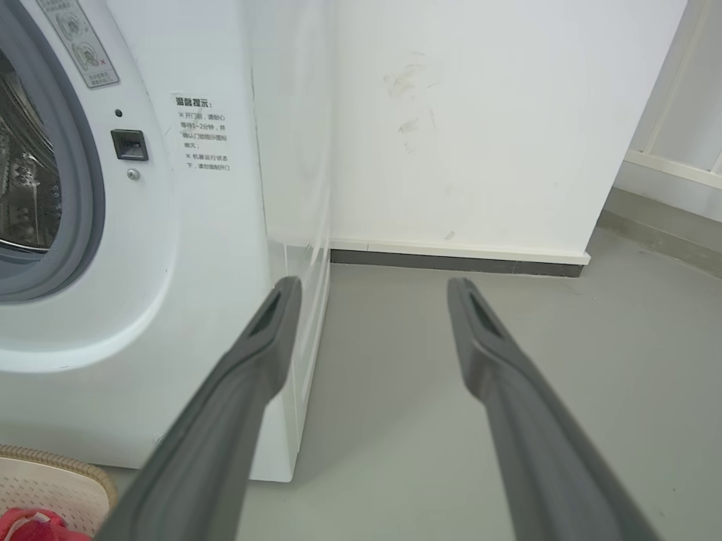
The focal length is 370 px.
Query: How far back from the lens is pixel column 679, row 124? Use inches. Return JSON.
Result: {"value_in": 46}
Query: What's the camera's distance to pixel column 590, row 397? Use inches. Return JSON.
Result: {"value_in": 27}
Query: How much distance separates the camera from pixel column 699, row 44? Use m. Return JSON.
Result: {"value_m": 1.04}
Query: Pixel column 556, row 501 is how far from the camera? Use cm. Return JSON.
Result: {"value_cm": 6}
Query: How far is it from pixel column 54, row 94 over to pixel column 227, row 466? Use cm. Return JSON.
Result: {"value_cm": 31}
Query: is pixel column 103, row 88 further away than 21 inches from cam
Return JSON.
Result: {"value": false}
